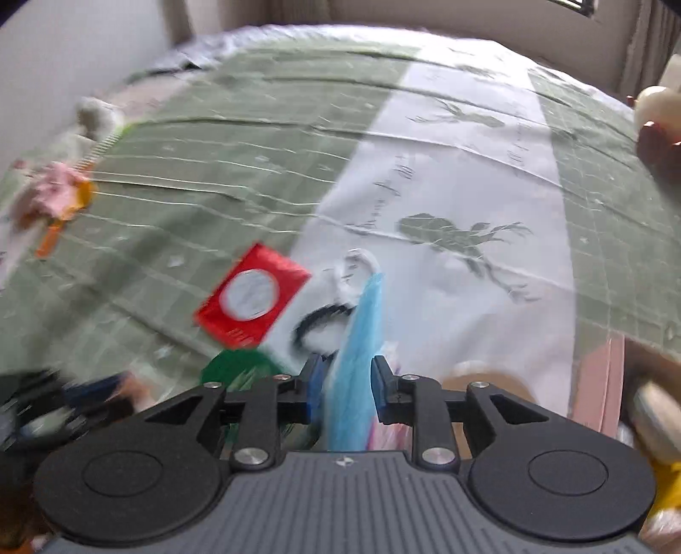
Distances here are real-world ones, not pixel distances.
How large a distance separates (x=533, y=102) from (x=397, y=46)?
408mm

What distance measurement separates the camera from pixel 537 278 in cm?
28.7

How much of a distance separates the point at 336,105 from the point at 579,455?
55.9 cm

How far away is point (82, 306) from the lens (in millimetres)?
286

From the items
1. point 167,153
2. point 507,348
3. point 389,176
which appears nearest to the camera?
point 507,348

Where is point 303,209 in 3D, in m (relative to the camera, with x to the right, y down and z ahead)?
(-0.047, -0.089, 0.348)

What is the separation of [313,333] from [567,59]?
2.01m

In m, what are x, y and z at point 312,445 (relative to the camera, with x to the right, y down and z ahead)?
(-0.023, 0.107, 0.197)

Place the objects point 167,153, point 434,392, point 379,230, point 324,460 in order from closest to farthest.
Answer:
point 324,460 → point 434,392 → point 379,230 → point 167,153

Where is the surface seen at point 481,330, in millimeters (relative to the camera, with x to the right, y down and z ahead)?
(121, 38, 262)

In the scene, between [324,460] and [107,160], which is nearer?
[324,460]

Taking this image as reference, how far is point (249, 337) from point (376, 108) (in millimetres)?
419

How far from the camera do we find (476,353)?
252mm

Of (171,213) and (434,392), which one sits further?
(171,213)

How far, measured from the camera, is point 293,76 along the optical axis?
0.56 m

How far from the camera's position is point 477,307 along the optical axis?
0.900 ft

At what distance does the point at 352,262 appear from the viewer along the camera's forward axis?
1.011 feet

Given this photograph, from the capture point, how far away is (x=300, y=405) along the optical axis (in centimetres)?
8.5

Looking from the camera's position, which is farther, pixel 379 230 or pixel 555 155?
pixel 555 155

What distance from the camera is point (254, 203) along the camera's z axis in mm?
356

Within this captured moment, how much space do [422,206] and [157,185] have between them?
14.65 inches

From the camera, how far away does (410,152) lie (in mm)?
397
